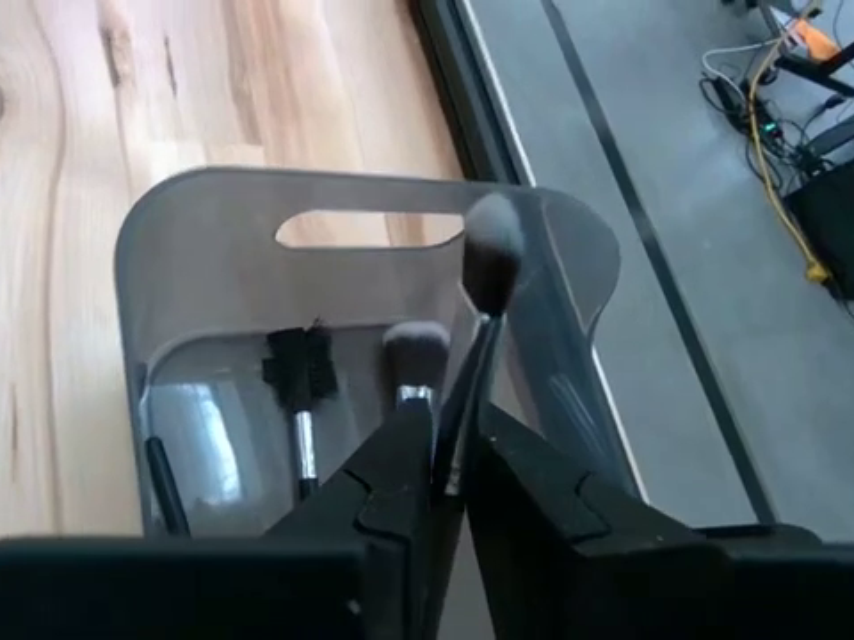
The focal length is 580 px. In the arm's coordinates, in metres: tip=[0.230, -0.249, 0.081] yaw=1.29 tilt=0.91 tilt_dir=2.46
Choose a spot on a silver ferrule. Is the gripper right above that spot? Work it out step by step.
Silver ferrule: at (305, 420)
Spot straight below the gripper: (292, 494)
Offset right in the image ≈ 0.001 m
Offset up in the image ≈ 0.023 m
Image right, in the arm's axes = (cos(yaw), sin(yaw)) = (cos(1.29), sin(1.29)) = (0.277, 0.961)
Image up, in the arm's axes = (-sin(yaw), cos(yaw)) = (-0.961, 0.277)
Move = offset right × image right + offset up × image up = 0.001 × (0.277, 0.961) + 0.023 × (-0.961, 0.277) = (-0.022, 0.007) m
New position = tip + move = (0.230, -0.249) + (-0.022, 0.007) = (0.208, -0.242) m
Length of the move = √((-0.022)² + 0.007²) = 0.023 m
Lined up (within 0.02 m)? 0.023 ≥ 0.02, so no
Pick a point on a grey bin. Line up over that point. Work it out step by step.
Grey bin: at (217, 287)
Spot straight below the gripper: (292, 494)
Offset right in the image ≈ -0.036 m
Offset up in the image ≈ 0.054 m
Image right, in the arm's axes = (cos(yaw), sin(yaw)) = (cos(1.29), sin(1.29)) = (0.277, 0.961)
Image up, in the arm's axes = (-sin(yaw), cos(yaw)) = (-0.961, 0.277)
Move = offset right × image right + offset up × image up = -0.036 × (0.277, 0.961) + 0.054 × (-0.961, 0.277) = (-0.062, -0.020) m
New position = tip + move = (0.230, -0.249) + (-0.062, -0.020) = (0.168, -0.269) m
Length of the move = √((-0.062)² + (-0.020)²) = 0.065 m
Already lined up (within 0.02 m)? 0.065 ≥ 0.02, so no
